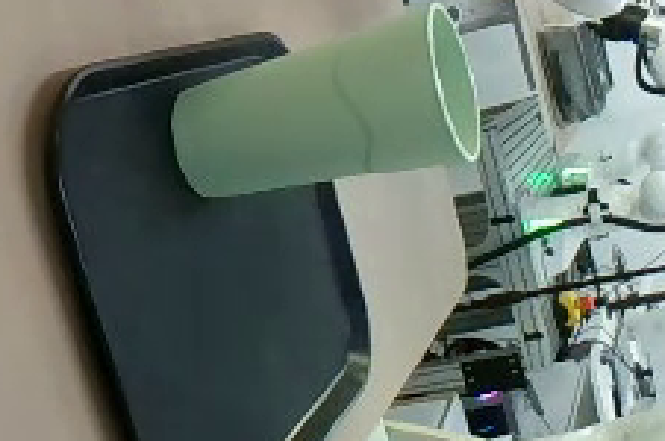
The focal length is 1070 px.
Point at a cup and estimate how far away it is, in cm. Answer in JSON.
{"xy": [381, 101], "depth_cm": 53.6}
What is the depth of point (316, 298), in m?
0.740
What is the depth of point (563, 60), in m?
2.383
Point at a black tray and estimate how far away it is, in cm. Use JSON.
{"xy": [225, 307], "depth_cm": 61.3}
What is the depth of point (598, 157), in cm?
285.1
